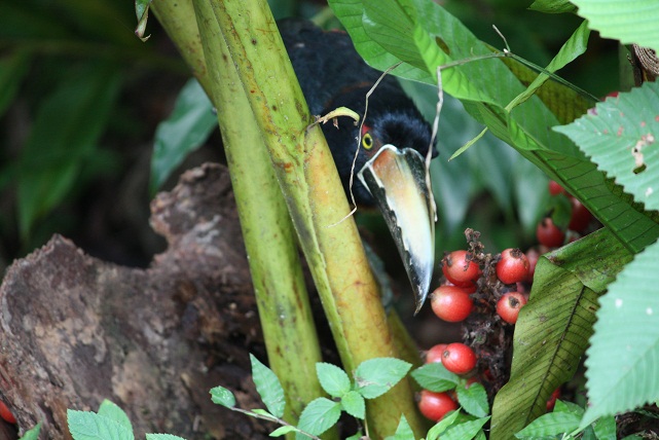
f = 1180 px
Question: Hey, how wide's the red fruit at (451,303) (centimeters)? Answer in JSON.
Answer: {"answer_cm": 2.9}

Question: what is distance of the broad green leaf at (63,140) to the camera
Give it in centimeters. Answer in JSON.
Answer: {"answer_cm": 147.0}

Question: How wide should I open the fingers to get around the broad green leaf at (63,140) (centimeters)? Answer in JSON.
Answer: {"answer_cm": 8.2}

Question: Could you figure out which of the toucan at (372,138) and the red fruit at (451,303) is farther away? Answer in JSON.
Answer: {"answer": "toucan"}

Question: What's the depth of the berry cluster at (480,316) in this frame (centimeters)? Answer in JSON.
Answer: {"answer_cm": 81.6}

